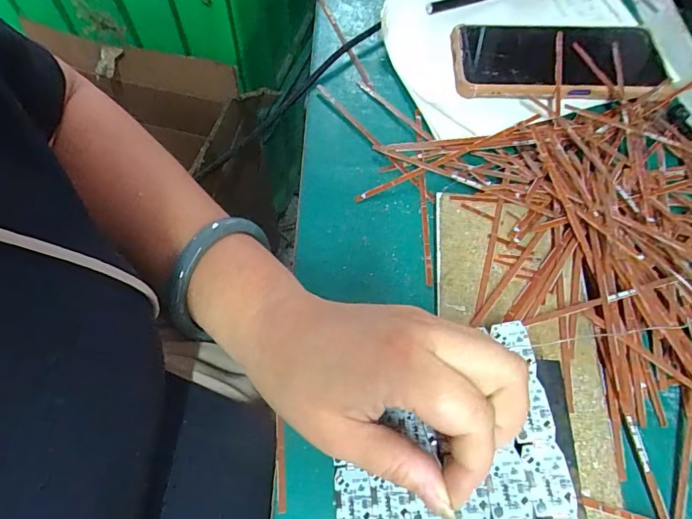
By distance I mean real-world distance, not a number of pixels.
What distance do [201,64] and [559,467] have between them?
736mm

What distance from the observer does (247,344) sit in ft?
0.689

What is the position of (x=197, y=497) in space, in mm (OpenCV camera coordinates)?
(-71, 114, 218)

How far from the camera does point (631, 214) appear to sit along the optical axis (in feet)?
0.937

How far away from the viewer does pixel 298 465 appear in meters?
0.236

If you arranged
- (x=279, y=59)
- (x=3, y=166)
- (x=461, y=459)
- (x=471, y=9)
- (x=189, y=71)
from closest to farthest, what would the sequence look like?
(x=3, y=166) < (x=461, y=459) < (x=471, y=9) < (x=189, y=71) < (x=279, y=59)

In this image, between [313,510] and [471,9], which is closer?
[313,510]

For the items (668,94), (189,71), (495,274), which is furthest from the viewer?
(189,71)

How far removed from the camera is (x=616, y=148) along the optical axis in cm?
32.1

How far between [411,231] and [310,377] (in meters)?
0.147

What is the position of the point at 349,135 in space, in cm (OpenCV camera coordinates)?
(0.2, -9.4, 34.4)

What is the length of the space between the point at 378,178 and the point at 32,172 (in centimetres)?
21.6

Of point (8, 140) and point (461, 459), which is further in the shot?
point (461, 459)

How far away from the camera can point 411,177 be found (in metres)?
0.322

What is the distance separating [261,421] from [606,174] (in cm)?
26.7

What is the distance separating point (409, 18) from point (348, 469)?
37.2 centimetres

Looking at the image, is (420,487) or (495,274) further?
(495,274)

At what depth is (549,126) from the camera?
32.9 cm

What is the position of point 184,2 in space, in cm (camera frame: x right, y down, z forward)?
(-23.0, -36.6, 64.5)

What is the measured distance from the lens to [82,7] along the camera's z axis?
2.349 ft

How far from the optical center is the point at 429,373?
179mm

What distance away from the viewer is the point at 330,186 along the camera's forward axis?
32.2 centimetres

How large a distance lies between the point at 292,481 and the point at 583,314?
0.609 feet
